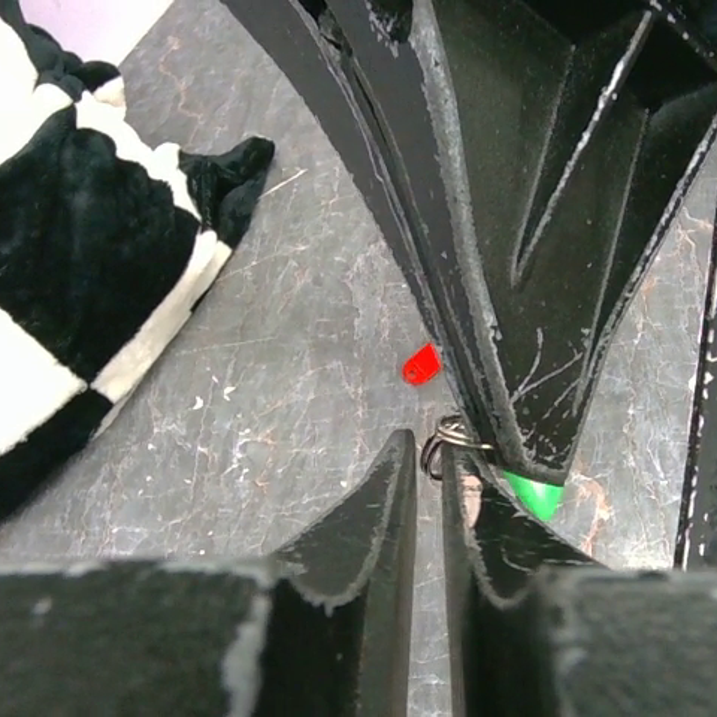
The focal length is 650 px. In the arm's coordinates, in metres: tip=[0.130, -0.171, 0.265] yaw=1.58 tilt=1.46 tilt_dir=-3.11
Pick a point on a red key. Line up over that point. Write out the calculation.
Red key: pixel (418, 372)
Spot straight below the gripper: (526, 637)
Gap right in the picture ≈ -0.061 m
Gap up in the picture ≈ 0.181 m
Picture right, in the arm's axes = (cos(yaw), sin(yaw)) = (cos(1.58), sin(1.58)) = (-0.009, 1.000)
Picture up, in the arm's axes = (-sin(yaw), cos(yaw)) = (-1.000, -0.009)
Move = gap right × picture right + gap up × picture up = -0.061 × (-0.009, 1.000) + 0.181 × (-1.000, -0.009) = (-0.180, -0.063) m
Goal = tip + move = (0.130, -0.171) + (-0.180, -0.063) = (-0.050, -0.234) m
Length of the move = √((-0.180)² + (-0.063)²) = 0.191 m
Lined up already (within 0.02 m)? 0.191 ≥ 0.02, so no
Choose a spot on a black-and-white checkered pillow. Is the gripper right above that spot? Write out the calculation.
Black-and-white checkered pillow: pixel (14, 242)
Spot straight below the gripper: (526, 637)
Gap right in the picture ≈ -0.290 m
Gap up in the picture ≈ 0.219 m
Picture right, in the arm's axes = (cos(yaw), sin(yaw)) = (cos(1.58), sin(1.58)) = (-0.009, 1.000)
Picture up, in the arm's axes = (-sin(yaw), cos(yaw)) = (-1.000, -0.009)
Move = gap right × picture right + gap up × picture up = -0.290 × (-0.009, 1.000) + 0.219 × (-1.000, -0.009) = (-0.216, -0.292) m
Goal = tip + move = (0.130, -0.171) + (-0.216, -0.292) = (-0.086, -0.463) m
Length of the move = √((-0.216)² + (-0.292)²) = 0.363 m
Lined up (within 0.02 m)? 0.363 ≥ 0.02, so no
